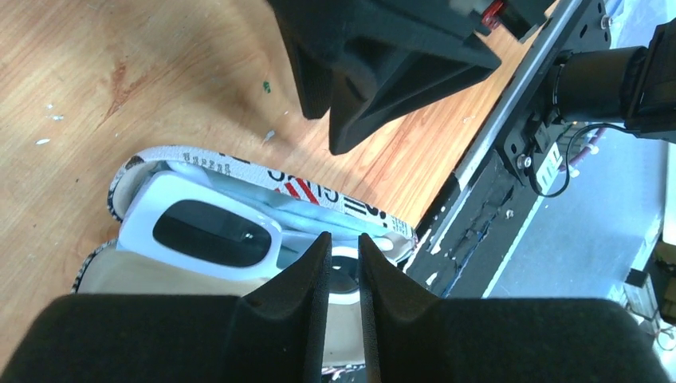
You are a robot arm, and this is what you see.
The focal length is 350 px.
Prompt: For this image, determine the depth of the spot at x=548, y=171. (Unit: centimetres) Round it.
Response: 36 cm

Prompt: Report the point-to-point distance between the spot at x=548, y=171 and the spot at x=33, y=206. (Unit: centimetres) Round it.
Response: 40 cm

Prompt: Is the spot at x=634, y=183 more than 40 cm from where the picture was taken? Reply YES or NO.
Response: YES

Prompt: dist the spot at x=634, y=183 to the spot at x=512, y=189, in centimetres? Round it.
Response: 34 cm

Prompt: Can you tell me which is farther away, the spot at x=512, y=189 or the spot at x=33, y=206?
Response: the spot at x=512, y=189

Prompt: Is the spot at x=130, y=17 further away from the camera than the spot at x=604, y=212? Reply YES or NO.
Response: NO

